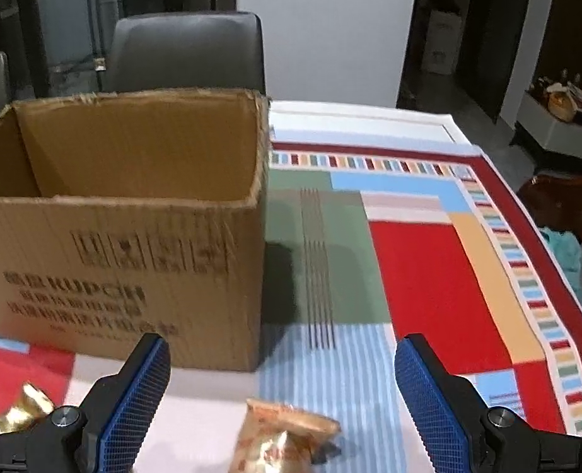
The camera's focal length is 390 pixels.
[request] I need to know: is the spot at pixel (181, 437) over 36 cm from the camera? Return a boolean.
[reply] false
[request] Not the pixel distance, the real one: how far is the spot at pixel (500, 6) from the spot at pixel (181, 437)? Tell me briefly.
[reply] Straight line: 318.9 cm.
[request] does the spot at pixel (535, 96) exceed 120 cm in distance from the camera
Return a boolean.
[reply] true
